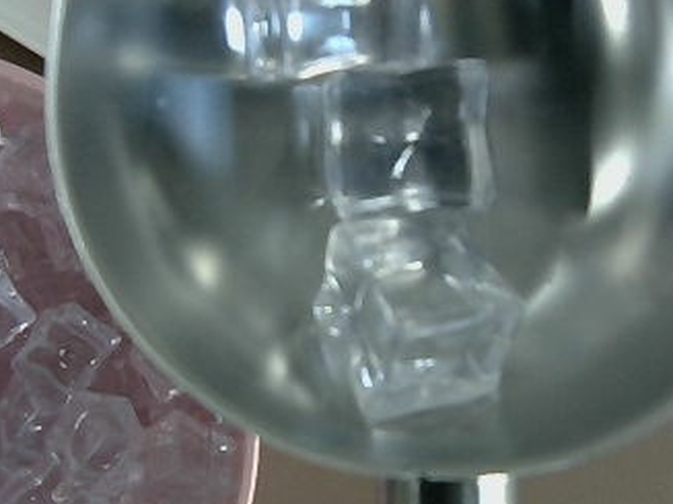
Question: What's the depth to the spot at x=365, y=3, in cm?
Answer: ~14.5 cm

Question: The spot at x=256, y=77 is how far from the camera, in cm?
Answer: ~14.1 cm

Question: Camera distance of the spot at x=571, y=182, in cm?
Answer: ~14.0 cm

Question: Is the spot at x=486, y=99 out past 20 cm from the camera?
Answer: no

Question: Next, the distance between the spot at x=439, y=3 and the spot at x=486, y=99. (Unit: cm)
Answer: ~1.7 cm

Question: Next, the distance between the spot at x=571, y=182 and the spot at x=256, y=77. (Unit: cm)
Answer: ~4.9 cm

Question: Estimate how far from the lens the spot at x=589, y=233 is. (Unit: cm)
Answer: ~13.5 cm

